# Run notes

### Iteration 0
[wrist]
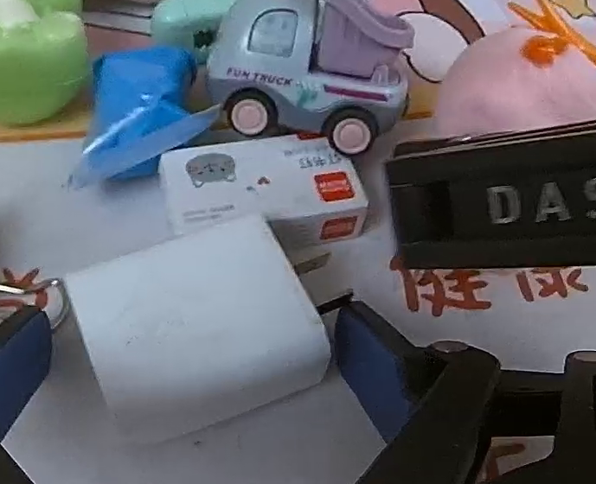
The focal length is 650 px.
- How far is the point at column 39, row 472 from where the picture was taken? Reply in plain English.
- Along the camera's viewing axis, the point at column 39, row 472 is 137 mm out.
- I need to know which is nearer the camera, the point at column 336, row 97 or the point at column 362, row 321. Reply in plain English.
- Of the point at column 362, row 321 and the point at column 336, row 97, the one nearer the lens is the point at column 362, row 321.
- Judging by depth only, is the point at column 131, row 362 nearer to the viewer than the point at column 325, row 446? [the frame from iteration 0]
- Yes

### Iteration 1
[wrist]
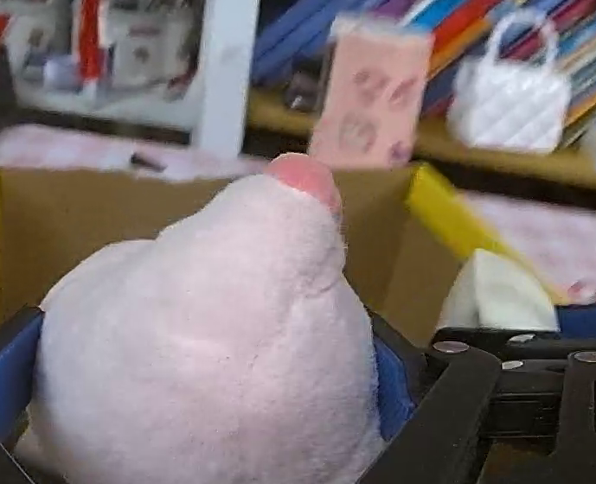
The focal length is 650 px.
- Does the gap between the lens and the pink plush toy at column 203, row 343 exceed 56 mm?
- Yes
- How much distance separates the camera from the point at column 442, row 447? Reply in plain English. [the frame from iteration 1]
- The estimated depth of the point at column 442, row 447 from the camera is 77 mm.
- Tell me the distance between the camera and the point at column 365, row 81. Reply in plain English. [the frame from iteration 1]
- The scene depth at the point at column 365, row 81 is 467 mm.
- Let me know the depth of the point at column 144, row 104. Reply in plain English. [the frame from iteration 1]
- The point at column 144, row 104 sits 675 mm from the camera.
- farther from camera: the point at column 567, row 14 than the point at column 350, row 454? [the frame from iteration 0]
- Yes
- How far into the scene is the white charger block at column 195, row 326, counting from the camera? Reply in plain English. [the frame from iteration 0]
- The range from the camera to the white charger block at column 195, row 326 is 132 mm.
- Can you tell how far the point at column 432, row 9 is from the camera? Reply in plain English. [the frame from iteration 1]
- In camera coordinates, the point at column 432, row 9 has a depth of 624 mm.
